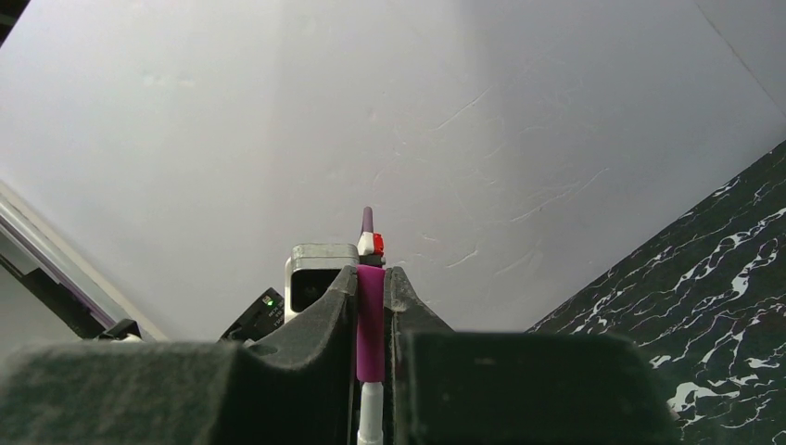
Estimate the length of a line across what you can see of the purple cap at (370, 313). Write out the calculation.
True span: about 3.7 cm
Endpoints: (370, 266), (370, 381)
Span in the image = 381 - 266 = 115 px
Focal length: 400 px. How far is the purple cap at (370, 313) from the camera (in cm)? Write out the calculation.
Distance = focal length * true span / span in the image = 400 * 3.7 / 115 = 12.9 cm
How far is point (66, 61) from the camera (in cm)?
66.5
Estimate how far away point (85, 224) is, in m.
0.736
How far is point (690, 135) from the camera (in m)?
0.578
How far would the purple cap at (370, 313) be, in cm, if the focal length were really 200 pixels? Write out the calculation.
Distance = focal length * true span / span in the image = 200 * 3.7 / 115 = 6.4 cm
